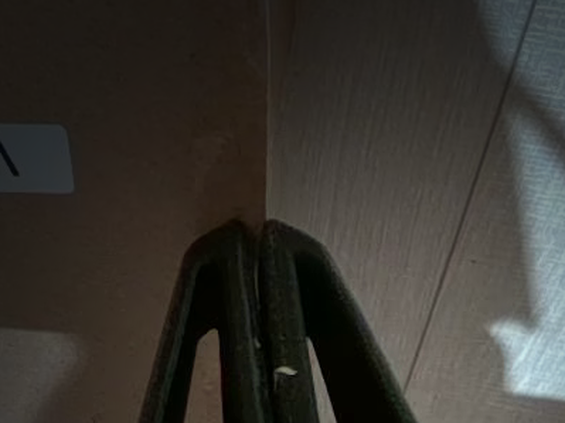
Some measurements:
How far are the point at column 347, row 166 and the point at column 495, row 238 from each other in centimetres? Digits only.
5.3
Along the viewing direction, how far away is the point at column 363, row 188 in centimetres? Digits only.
29.6
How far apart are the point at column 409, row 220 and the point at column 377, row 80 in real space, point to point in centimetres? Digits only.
5.1
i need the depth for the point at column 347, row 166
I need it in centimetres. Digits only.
29.2
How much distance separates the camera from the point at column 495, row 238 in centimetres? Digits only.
30.0
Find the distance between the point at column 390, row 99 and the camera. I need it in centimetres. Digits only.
27.5
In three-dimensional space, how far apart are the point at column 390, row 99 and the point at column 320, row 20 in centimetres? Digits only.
3.1
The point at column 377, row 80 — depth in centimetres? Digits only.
27.2
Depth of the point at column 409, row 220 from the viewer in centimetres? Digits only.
30.0
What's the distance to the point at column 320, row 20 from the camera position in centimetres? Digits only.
26.4
